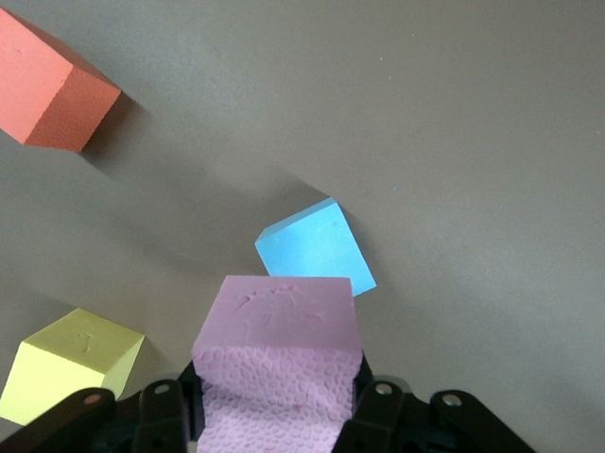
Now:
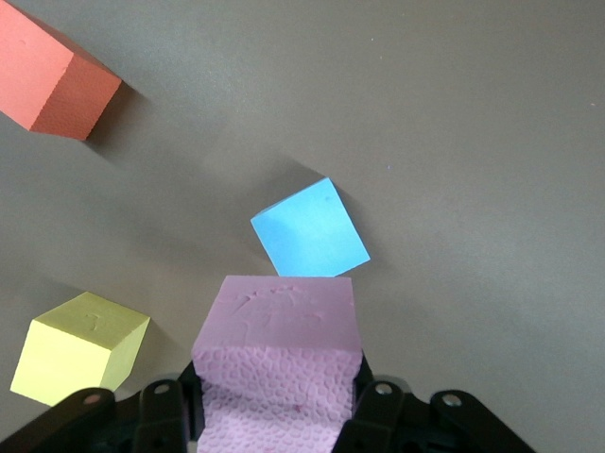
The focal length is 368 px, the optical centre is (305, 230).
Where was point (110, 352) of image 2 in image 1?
[103, 376]
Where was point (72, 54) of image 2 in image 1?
[71, 66]
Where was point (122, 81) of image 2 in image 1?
[121, 92]
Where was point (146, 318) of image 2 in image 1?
[141, 336]
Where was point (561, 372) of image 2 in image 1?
[560, 396]
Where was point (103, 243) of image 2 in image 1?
[97, 259]
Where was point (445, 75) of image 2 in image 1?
[454, 97]
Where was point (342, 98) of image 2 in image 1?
[349, 117]
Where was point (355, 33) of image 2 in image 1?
[364, 52]
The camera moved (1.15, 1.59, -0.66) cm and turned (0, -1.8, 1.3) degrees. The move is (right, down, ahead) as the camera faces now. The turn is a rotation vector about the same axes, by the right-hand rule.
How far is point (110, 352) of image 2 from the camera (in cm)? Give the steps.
Same point in image 1: (103, 376)
Lens distortion: small
With the camera's turn undone = (103, 376) rotated by (0, 1.8, -1.3) degrees = (121, 378)
Parallax in y = 378 − 352 = 26 px
Pixels from centre = 378 − 230 = 148 px
Depth = (focal length × move down − pixels from centre × move ahead) ÷ parallax = (368 × 1.59 − 148 × (-0.66)) ÷ 26 = (585.12 − (-97.68)) ÷ 26 = 682.8 ÷ 26 = 26.3 cm
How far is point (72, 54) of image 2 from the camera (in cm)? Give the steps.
Same point in image 1: (71, 66)
Lens distortion: small
With the camera's turn undone = (71, 66) rotated by (0, 1.8, -1.3) degrees = (83, 74)
Parallax in y = 74 − 54 = 20 px
Pixels from centre = 74 − 230 = -156 px
Depth = (focal length × move down − pixels from centre × move ahead) ÷ parallax = (368 × 1.59 − (-156) × (-0.66)) ÷ 20 = (585.12 − 102.96) ÷ 20 = 482.16 ÷ 20 = 24.1 cm
